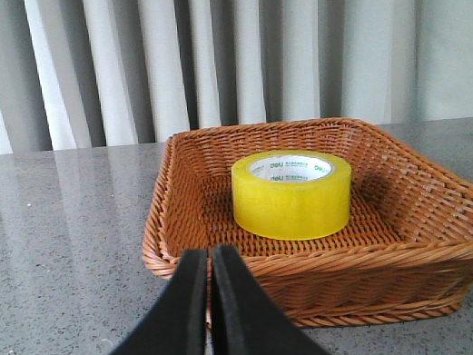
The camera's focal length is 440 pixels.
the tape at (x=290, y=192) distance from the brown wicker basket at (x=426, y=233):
11.2 cm
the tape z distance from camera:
37.6 cm
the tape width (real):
10.6 cm
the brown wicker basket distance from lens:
36.2 cm
